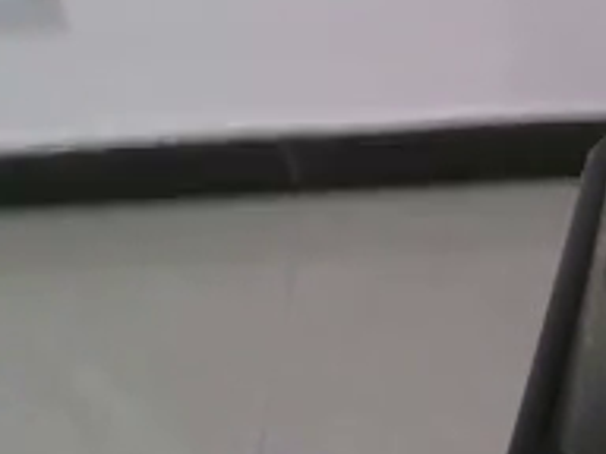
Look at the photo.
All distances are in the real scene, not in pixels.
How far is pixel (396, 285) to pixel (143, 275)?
19.2 cm.
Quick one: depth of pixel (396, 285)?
78.3 cm.
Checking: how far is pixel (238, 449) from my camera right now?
71.8 cm.
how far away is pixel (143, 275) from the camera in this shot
83.7 cm.
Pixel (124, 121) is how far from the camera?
83.5 cm.
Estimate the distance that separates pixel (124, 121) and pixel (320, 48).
16.5 cm.
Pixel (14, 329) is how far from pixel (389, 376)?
28.1 cm.
